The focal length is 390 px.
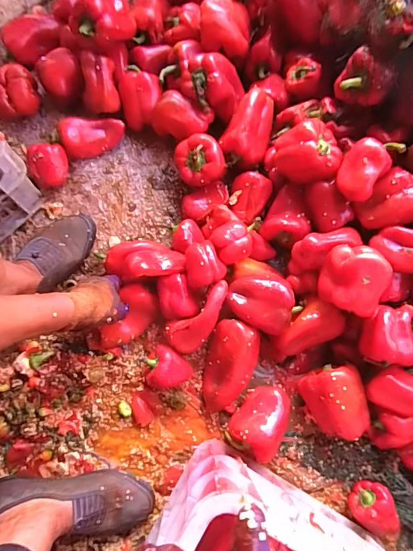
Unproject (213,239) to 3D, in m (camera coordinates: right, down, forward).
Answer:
(0.011, -0.058, 0.630)

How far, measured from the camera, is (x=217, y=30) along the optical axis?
0.666m

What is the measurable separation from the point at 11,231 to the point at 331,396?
611 mm

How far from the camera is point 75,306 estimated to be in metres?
0.520

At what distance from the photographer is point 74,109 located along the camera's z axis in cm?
74.9

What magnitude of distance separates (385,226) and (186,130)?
378mm

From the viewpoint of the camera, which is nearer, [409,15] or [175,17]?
[409,15]

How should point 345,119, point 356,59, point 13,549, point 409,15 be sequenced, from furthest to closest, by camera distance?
1. point 345,119
2. point 356,59
3. point 409,15
4. point 13,549

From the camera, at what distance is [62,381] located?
633 mm

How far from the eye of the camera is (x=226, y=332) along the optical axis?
62.4cm

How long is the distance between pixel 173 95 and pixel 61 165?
9.14 inches

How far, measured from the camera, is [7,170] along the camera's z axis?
0.594m

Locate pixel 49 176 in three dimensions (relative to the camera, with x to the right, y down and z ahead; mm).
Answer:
(-277, -175, 682)

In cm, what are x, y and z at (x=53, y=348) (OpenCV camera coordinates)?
(-26.2, 12.6, 66.6)

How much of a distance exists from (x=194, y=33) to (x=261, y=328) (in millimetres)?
544

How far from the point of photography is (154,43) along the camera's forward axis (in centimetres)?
74.9

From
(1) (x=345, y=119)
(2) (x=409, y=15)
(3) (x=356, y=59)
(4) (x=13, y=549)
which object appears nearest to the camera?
(4) (x=13, y=549)

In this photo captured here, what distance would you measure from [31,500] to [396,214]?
676 millimetres

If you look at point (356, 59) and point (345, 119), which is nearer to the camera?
point (356, 59)

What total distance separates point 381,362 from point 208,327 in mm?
266

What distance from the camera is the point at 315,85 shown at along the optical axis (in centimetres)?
69.0

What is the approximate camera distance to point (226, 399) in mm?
636

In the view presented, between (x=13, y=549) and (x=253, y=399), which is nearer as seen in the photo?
(x=13, y=549)
